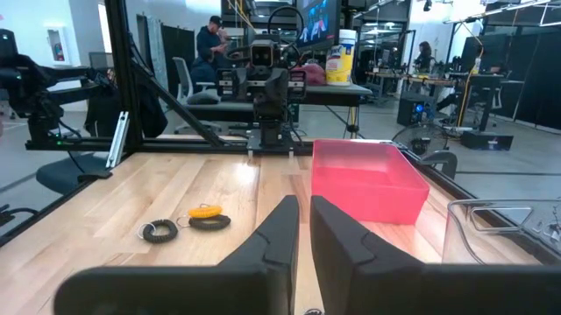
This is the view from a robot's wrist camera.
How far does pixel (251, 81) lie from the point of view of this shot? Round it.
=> 59 cm.
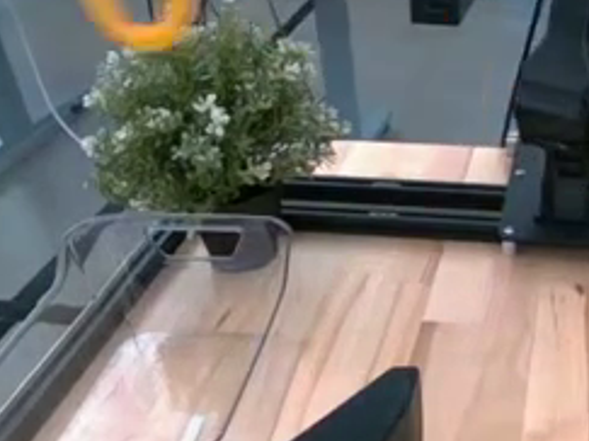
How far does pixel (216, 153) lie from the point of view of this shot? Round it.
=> 62 cm.
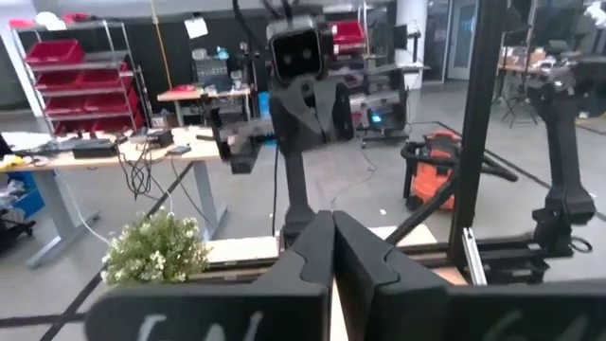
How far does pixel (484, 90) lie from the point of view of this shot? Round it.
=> 55 cm.
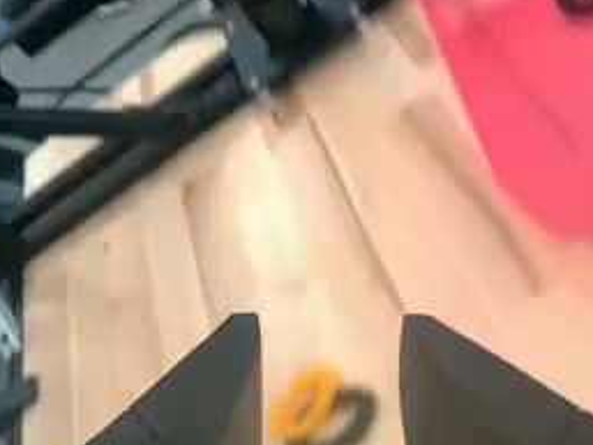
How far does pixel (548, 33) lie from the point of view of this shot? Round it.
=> 54 cm.
